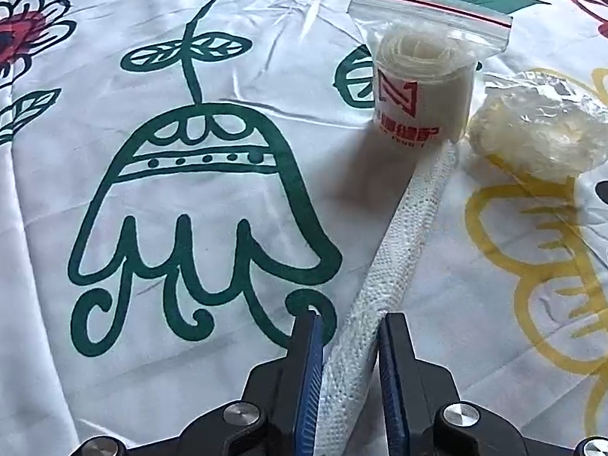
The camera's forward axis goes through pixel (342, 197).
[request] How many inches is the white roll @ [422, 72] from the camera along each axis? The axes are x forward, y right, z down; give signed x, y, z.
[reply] (6.0, 1.0, -1.8)
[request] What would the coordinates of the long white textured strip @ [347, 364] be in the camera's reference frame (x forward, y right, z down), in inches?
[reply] (4.6, 0.0, 1.7)
